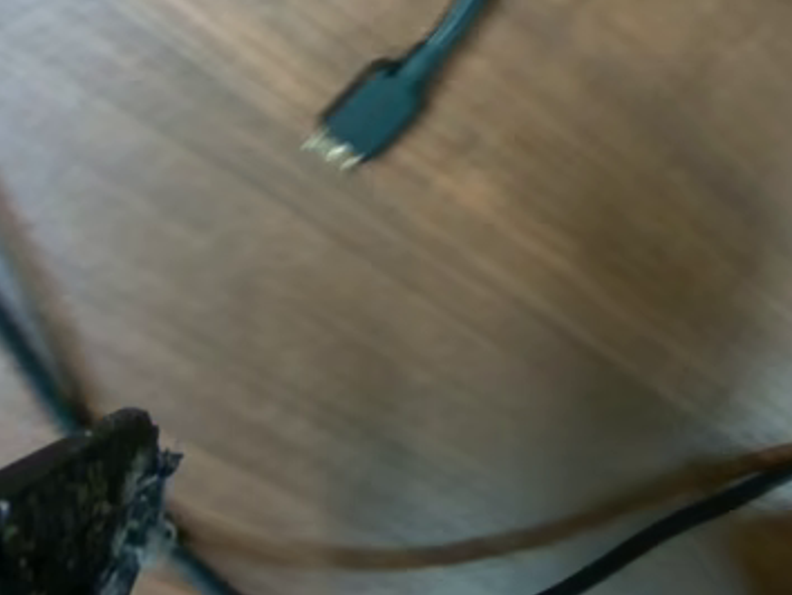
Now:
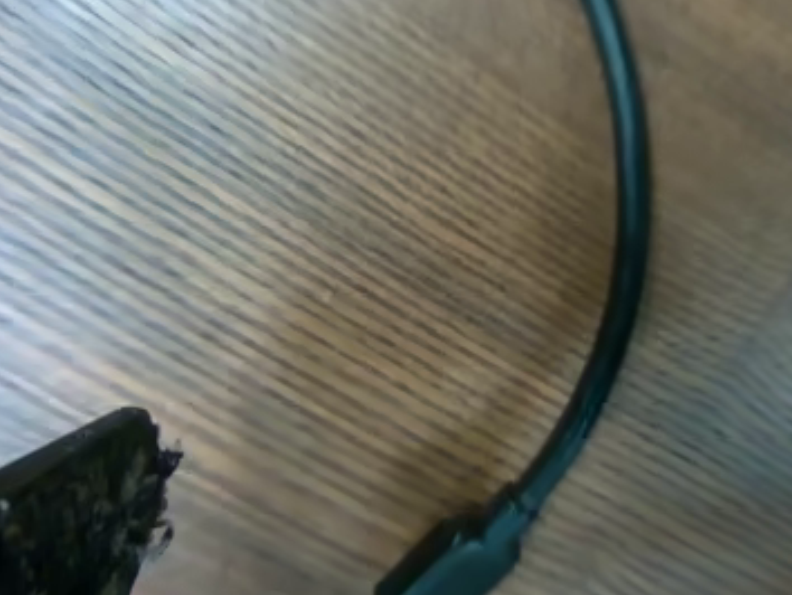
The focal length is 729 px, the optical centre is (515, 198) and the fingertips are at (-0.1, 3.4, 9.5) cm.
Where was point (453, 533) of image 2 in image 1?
[373, 71]
